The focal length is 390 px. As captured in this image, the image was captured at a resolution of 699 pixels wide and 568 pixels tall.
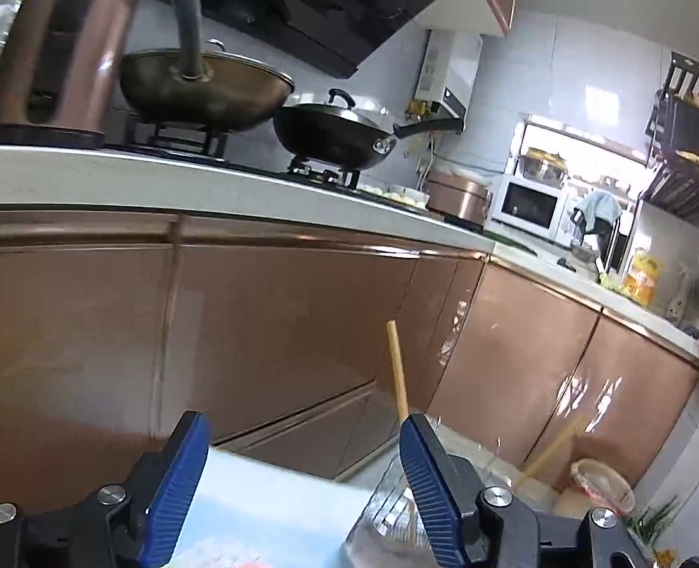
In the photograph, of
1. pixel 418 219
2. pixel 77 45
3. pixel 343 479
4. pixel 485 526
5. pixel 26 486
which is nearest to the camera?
pixel 485 526

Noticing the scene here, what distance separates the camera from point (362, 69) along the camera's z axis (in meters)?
1.272

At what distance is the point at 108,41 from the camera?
264 mm

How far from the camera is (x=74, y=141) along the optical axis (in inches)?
10.72

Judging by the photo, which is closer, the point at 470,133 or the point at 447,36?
the point at 447,36

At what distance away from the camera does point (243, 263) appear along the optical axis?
435 mm

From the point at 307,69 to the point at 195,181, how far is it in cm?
93.3

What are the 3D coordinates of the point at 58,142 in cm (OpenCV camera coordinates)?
(-24.9, -13.3, 25.5)

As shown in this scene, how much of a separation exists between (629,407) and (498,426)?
50.1 cm

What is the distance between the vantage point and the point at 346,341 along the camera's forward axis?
702 mm

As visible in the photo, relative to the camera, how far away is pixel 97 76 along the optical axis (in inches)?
10.66

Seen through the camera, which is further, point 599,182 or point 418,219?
point 599,182

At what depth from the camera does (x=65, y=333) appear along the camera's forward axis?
0.921ft

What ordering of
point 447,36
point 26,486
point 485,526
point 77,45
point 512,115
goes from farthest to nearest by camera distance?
1. point 512,115
2. point 447,36
3. point 26,486
4. point 77,45
5. point 485,526

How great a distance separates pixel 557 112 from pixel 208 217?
1.855 m

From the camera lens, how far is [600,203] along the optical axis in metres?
1.304

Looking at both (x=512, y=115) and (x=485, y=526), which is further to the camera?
(x=512, y=115)

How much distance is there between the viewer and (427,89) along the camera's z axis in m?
1.508

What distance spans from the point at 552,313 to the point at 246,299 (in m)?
1.082

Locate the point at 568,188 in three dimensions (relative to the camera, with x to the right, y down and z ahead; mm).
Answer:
(1069, -477, 1632)

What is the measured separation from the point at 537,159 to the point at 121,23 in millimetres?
1823

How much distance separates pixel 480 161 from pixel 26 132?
187.8cm

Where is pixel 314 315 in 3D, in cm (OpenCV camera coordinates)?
(-5.3, 4.8, 59.1)
